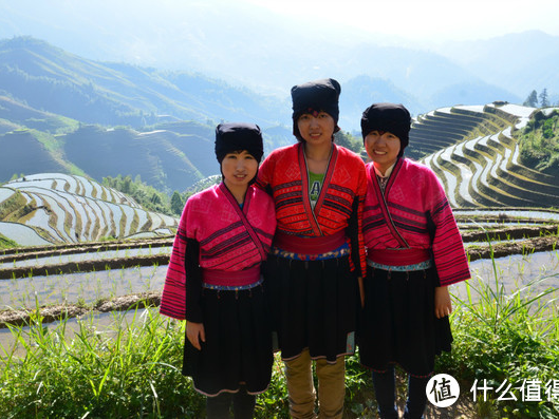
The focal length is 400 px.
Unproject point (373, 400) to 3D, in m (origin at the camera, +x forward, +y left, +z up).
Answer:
(2.49, -0.59, -1.21)

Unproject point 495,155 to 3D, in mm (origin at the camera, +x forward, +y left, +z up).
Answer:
(28507, -15679, 3919)

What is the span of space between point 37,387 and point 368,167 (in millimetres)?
2207

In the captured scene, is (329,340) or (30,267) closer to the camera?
(329,340)

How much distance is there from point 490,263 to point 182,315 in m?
4.37

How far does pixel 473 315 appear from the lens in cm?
284

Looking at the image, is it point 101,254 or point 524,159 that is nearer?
point 101,254

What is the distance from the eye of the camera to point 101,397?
85.8 inches

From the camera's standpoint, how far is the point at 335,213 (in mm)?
2056

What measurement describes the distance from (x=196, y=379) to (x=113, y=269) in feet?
16.1

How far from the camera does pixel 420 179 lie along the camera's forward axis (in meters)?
2.07

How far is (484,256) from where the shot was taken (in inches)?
215

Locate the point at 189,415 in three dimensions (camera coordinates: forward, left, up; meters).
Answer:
(2.27, 0.51, -1.17)

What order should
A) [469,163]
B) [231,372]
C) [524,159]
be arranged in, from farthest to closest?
1. [469,163]
2. [524,159]
3. [231,372]

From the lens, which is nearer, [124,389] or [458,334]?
[124,389]

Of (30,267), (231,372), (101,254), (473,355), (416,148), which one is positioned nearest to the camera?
(231,372)

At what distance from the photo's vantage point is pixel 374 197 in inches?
83.7

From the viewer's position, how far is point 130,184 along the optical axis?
5473 centimetres

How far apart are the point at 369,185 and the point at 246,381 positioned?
1209 mm

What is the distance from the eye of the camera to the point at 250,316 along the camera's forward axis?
78.7 inches

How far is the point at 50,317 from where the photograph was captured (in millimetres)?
3971

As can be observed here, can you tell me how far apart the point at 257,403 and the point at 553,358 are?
173 cm

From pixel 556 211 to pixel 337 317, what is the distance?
58.1 ft
